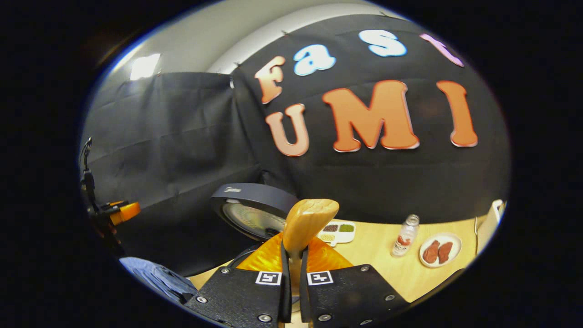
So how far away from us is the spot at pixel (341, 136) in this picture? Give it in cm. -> 61 cm
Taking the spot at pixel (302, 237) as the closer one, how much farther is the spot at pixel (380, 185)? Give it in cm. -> 46 cm
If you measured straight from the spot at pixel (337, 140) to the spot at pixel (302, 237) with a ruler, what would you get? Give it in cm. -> 59 cm
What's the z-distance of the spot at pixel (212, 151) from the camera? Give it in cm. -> 89 cm
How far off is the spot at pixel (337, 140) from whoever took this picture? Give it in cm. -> 62 cm
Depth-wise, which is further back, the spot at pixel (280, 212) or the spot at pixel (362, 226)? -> The spot at pixel (362, 226)
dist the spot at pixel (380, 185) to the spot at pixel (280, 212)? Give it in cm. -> 54 cm
